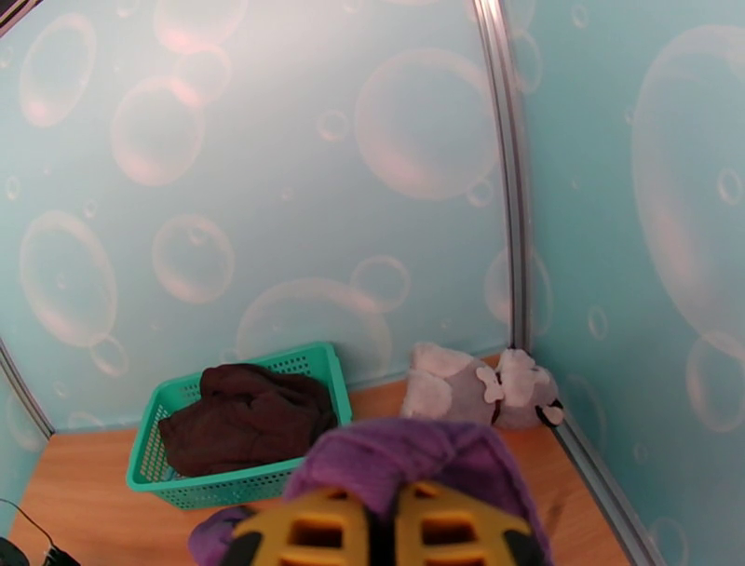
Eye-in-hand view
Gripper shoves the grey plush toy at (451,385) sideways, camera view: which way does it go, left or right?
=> right
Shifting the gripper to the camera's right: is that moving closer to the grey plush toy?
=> yes
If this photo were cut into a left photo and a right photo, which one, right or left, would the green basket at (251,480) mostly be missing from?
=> right
